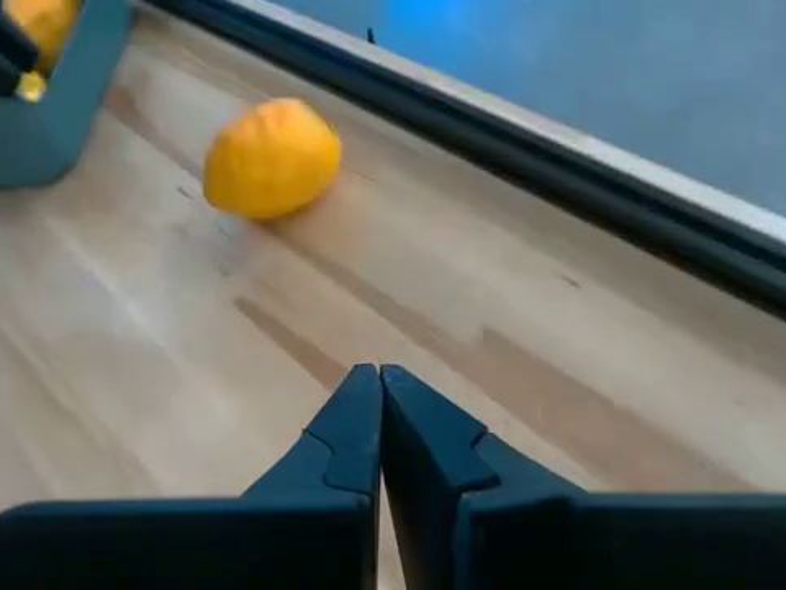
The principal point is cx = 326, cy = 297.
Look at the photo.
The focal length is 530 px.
**Question:** Locate the yellow toy lemon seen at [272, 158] in 3D relative to the camera. Output x, y, z in inches, where the axes are x right, y down, z forward.
**Answer:** -1.2, -2.8, 10.5

